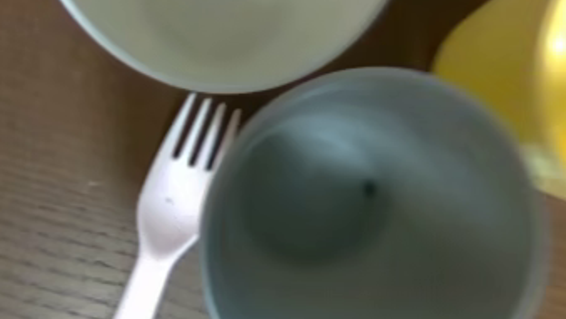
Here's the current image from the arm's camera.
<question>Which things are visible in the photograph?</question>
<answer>Fork, grey cup, pale round container, yellow object</answer>
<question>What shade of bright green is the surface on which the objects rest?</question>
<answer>The surface is brown rather than bright green.</answer>
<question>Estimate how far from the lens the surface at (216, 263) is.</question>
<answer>roughly 0.117 m</answer>
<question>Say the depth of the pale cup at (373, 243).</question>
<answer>roughly 0.199 m</answer>
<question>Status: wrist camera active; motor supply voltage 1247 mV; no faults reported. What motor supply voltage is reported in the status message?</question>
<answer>1247 mV</answer>
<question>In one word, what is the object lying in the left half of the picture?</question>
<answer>Fork</answer>
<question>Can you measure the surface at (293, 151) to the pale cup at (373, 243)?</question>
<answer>roughly 0.045 m</answer>
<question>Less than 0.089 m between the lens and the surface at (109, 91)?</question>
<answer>no</answer>
